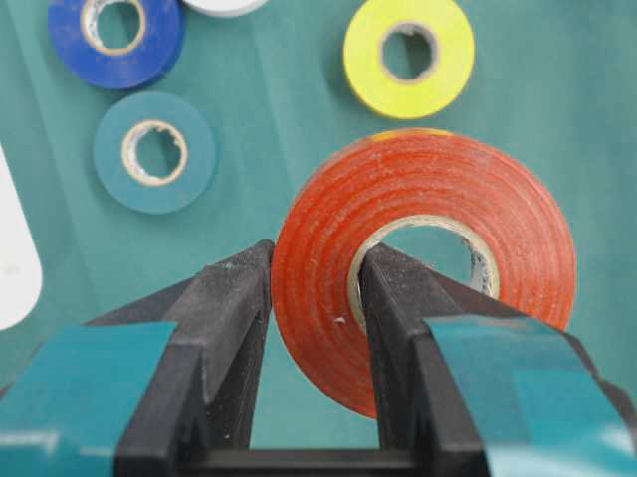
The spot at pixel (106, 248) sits 0.39 m from the camera.
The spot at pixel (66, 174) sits 0.39 m from the camera.
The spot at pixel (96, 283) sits 0.40 m from the camera.
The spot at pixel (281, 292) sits 0.15 m from the camera.
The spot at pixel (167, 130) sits 0.37 m from the camera.
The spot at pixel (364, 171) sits 0.14 m from the camera.
